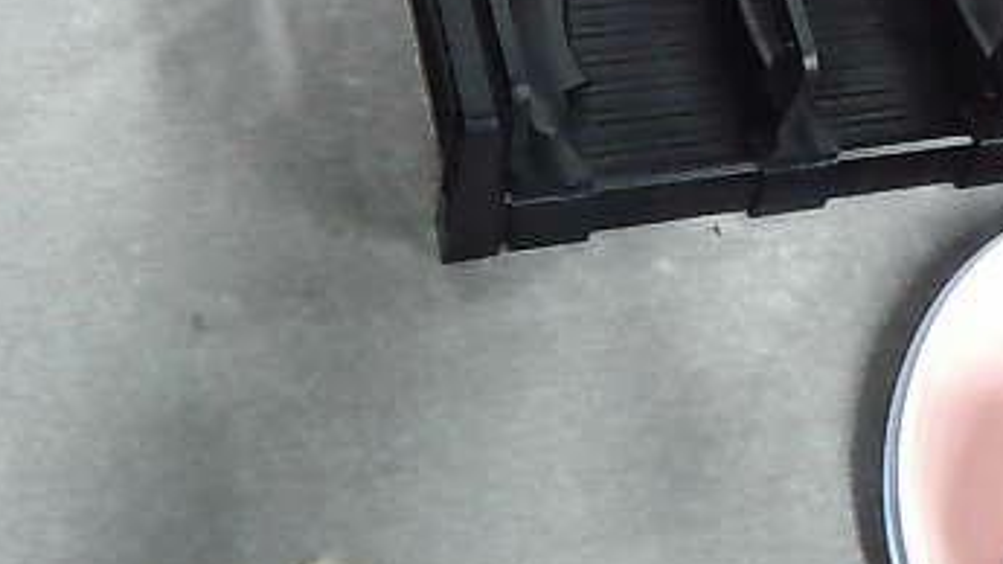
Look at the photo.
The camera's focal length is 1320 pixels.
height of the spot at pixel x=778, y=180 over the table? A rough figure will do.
2 centimeters
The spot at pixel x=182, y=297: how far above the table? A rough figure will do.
0 centimeters
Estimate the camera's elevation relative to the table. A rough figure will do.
34 centimeters
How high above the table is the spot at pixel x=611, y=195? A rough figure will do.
2 centimeters
